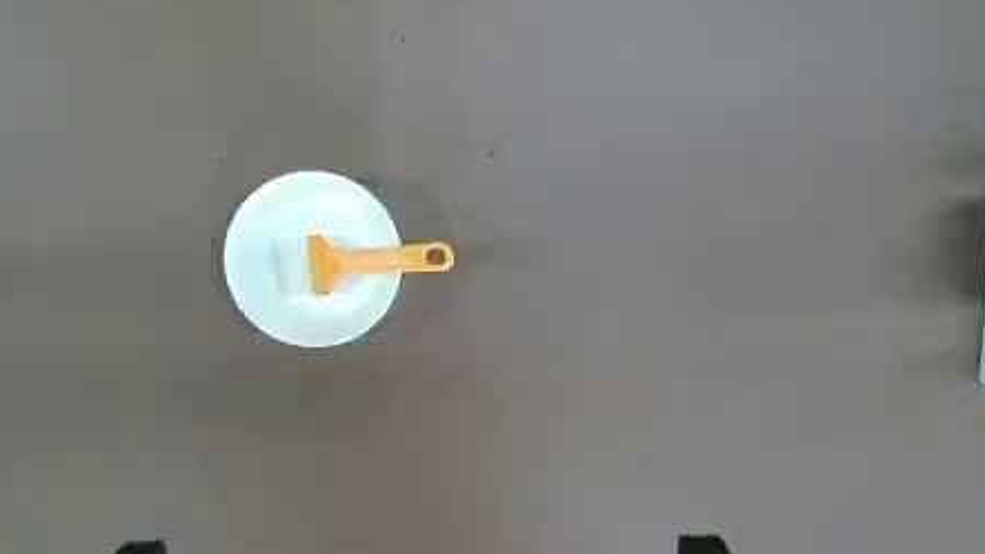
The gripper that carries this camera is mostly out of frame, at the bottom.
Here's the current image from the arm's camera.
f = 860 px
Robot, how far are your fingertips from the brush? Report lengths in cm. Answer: 43.6 cm.
